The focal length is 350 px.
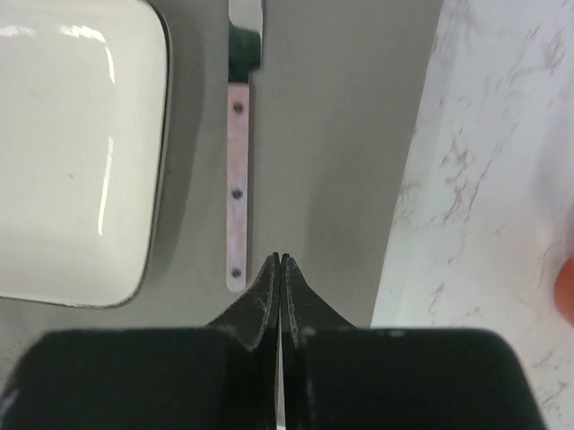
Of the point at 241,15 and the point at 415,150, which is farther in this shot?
the point at 415,150

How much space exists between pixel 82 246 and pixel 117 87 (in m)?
0.09

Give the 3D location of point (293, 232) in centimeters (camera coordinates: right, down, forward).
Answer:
(0.5, 1.0, 20.5)

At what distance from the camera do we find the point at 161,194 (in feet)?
0.64

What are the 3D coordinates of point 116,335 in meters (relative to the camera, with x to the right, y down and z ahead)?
(-0.017, 0.012, 0.034)

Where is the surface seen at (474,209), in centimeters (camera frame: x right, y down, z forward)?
(11.9, -0.4, 21.8)

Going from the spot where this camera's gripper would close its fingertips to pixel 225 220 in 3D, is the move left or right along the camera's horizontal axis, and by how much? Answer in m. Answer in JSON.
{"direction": "left", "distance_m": 0.032}

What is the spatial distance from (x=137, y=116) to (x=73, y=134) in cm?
4.0

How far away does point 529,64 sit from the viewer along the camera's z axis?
202 mm

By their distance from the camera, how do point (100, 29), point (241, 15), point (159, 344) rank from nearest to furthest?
point (159, 344)
point (100, 29)
point (241, 15)

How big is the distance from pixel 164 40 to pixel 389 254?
0.17 m

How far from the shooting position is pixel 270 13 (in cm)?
18.2

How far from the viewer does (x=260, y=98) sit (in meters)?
0.19

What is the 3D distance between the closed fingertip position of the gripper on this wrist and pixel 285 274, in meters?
0.03

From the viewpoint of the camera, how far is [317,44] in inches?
7.34

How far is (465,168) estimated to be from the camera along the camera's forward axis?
212 millimetres

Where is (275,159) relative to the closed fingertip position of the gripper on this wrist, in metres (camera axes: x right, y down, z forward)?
(-0.003, -0.052, 0.047)

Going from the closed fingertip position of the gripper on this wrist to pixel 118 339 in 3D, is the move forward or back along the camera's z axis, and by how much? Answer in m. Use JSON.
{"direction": "back", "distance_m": 0.115}

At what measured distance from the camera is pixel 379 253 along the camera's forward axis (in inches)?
8.38

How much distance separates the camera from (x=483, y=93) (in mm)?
204

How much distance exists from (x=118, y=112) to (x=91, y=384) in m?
0.17

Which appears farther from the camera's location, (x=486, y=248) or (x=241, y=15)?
(x=486, y=248)

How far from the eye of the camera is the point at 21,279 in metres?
0.18

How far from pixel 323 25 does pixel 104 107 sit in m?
0.12

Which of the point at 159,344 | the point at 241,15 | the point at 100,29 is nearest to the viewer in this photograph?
the point at 159,344

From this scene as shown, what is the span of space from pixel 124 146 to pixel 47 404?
0.537 feet
